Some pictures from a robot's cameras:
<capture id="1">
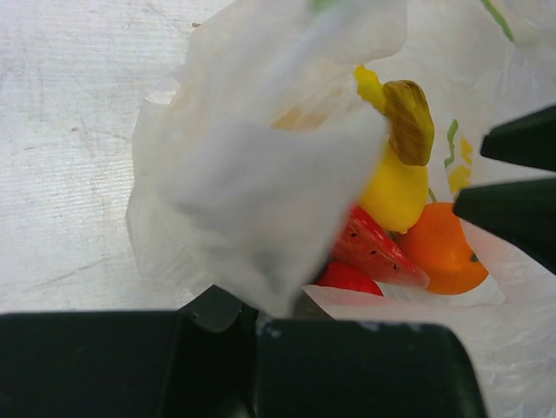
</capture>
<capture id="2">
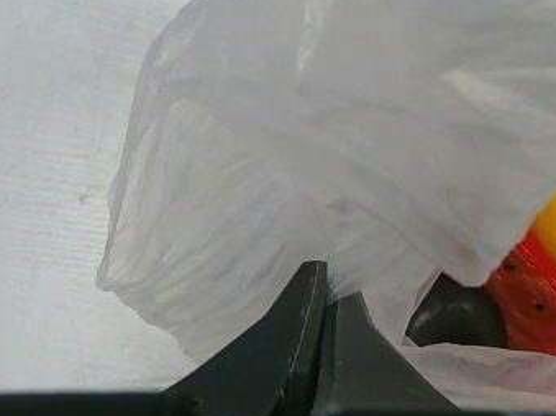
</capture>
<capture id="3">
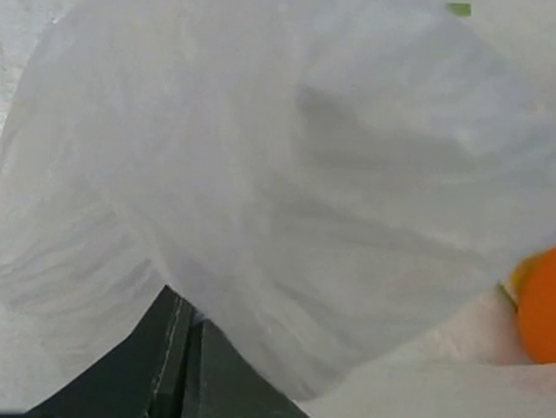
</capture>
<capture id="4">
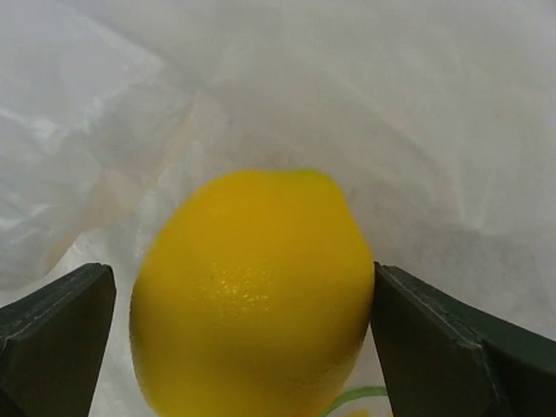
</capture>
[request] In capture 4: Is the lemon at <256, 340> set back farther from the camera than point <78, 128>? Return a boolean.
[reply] False
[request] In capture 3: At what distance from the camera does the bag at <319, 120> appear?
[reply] About 27.8 centimetres
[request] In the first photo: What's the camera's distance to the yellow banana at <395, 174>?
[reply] About 25.6 centimetres
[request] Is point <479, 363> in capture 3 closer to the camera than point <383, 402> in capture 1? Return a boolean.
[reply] False
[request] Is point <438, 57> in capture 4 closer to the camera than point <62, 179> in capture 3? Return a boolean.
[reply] True
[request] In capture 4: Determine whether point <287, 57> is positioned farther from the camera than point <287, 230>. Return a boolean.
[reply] True
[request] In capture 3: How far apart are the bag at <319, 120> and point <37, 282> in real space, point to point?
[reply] About 13.2 centimetres
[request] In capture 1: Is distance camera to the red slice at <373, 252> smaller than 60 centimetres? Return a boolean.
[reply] True
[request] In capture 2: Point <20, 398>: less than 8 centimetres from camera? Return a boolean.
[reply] True
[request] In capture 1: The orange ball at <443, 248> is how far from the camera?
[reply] About 27.4 centimetres
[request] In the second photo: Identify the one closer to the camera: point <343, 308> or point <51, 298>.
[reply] Point <343, 308>
